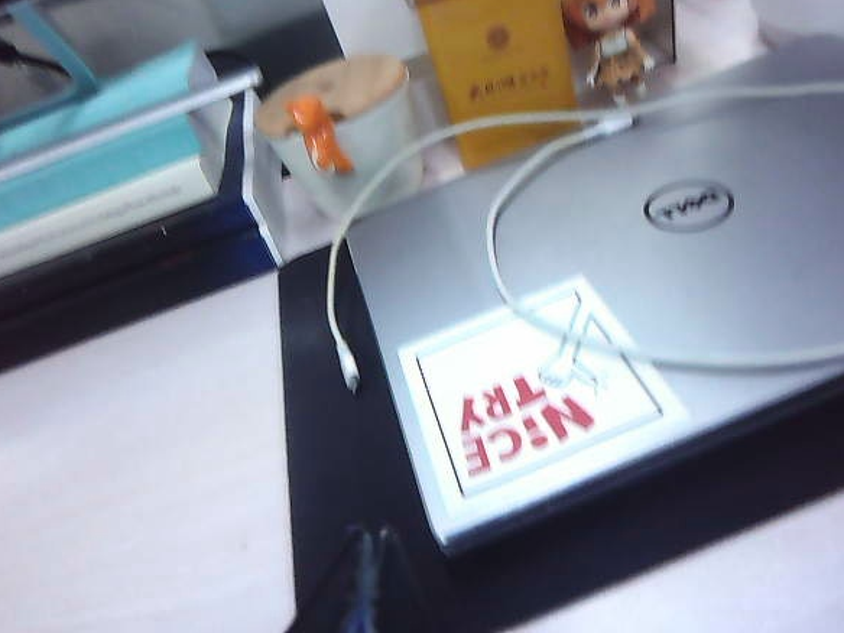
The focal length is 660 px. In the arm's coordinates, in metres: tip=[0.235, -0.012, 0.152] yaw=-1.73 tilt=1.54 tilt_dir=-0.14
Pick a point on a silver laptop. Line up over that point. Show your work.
Silver laptop: pixel (649, 315)
Going straight down, the gripper lands: below the picture
Offset right in the picture ≈ 0.065 m
Offset up in the picture ≈ 0.165 m
Picture right, in the arm's axes = (cos(yaw), sin(yaw)) = (cos(-1.73), sin(-1.73)) = (-0.159, -0.987)
Picture up, in the arm's axes = (-sin(yaw), cos(yaw)) = (0.987, -0.159)
Move = offset right · picture right + offset up · picture up = 0.065 · (-0.159, -0.987) + 0.165 · (0.987, -0.159) = (0.153, -0.090) m
Target = tip + move = (0.235, -0.012) + (0.153, -0.090) = (0.388, -0.102) m
Distance to move = √(0.153² + (-0.090)²) = 0.178 m
Lined up already (within 0.02 m)? 0.178 ≥ 0.02, so no
